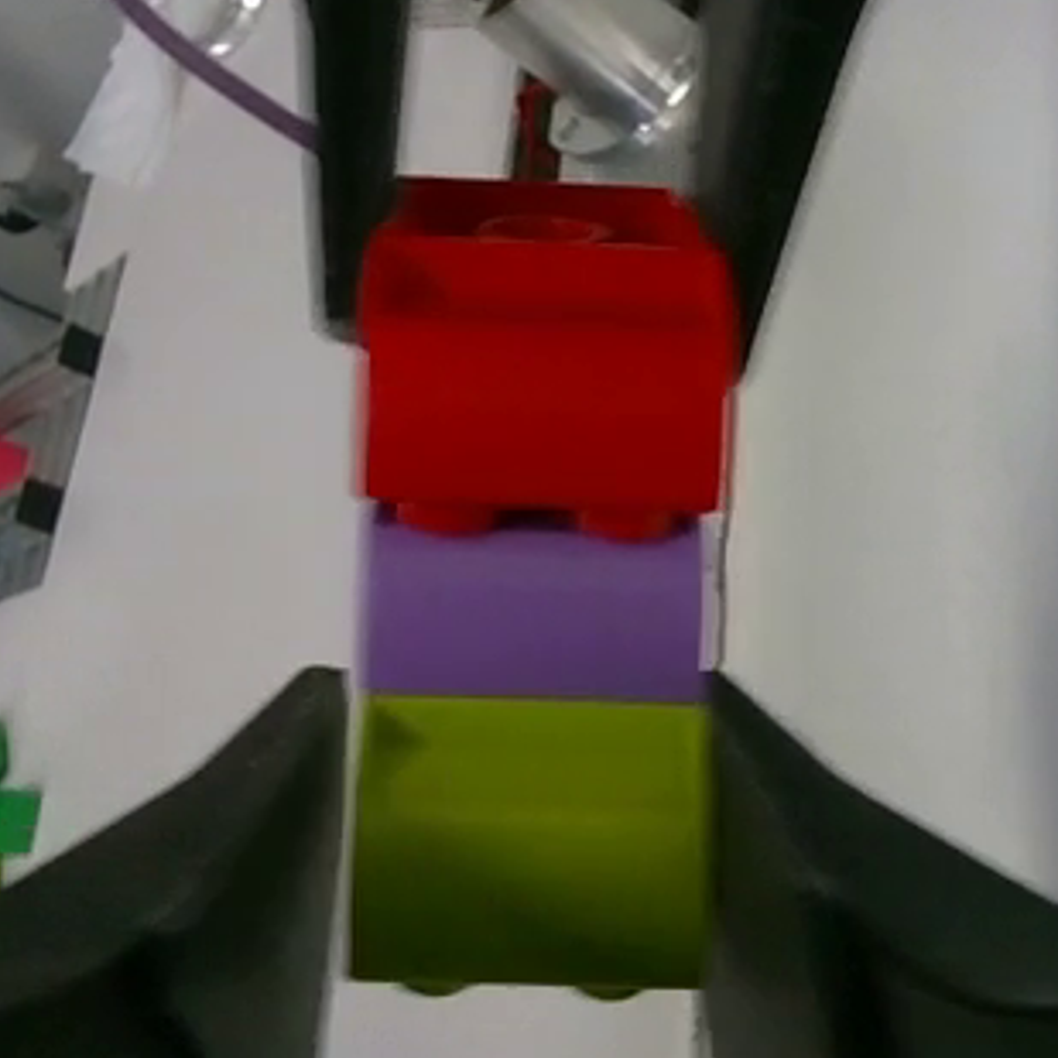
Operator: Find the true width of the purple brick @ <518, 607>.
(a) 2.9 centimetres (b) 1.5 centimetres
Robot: (b) 1.5 centimetres
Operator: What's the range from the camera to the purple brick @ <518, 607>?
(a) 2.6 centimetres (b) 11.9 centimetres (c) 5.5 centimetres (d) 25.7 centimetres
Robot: (b) 11.9 centimetres
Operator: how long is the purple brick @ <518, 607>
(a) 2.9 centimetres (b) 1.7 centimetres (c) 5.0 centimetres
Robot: (a) 2.9 centimetres
